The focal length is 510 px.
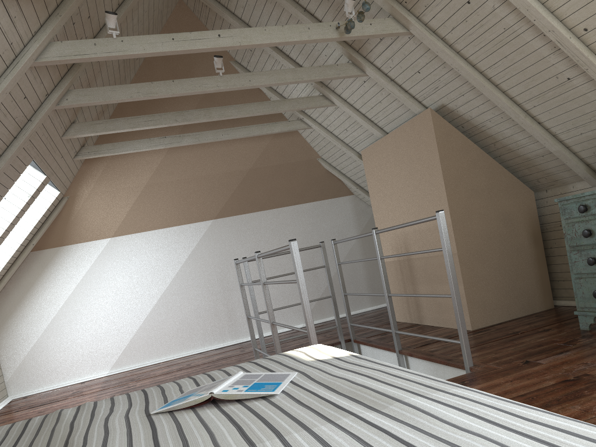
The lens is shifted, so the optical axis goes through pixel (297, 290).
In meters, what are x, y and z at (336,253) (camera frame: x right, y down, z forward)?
(0.31, -0.29, 4.09)

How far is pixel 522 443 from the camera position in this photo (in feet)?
2.04

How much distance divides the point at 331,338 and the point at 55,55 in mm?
2885

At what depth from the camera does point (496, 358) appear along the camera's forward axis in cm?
272

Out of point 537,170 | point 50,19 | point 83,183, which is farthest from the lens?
point 83,183

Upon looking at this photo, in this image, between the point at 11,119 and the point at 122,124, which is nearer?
the point at 11,119

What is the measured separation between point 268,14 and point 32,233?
266 centimetres

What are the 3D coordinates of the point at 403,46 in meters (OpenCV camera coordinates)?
(0.65, -1.49, 3.15)

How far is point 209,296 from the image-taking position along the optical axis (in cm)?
522

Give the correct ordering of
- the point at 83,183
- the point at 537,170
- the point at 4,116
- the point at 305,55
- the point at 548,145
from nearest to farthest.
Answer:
1. the point at 4,116
2. the point at 548,145
3. the point at 537,170
4. the point at 305,55
5. the point at 83,183

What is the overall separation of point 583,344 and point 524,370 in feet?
1.52

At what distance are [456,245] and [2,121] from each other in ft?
9.13

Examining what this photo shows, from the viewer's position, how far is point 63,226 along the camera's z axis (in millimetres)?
4713

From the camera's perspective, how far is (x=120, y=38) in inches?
98.0

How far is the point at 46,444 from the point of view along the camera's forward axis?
3.43 ft

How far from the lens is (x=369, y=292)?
5.73m

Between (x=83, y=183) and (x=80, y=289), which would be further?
(x=80, y=289)

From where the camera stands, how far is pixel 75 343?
4.86 meters

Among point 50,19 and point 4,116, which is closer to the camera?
point 50,19

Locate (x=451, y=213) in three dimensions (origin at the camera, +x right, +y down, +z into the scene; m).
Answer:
(1.05, -0.52, 3.48)

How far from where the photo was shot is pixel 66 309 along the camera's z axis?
190 inches

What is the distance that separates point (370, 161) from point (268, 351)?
1.86 metres

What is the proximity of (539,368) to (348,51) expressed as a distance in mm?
2340
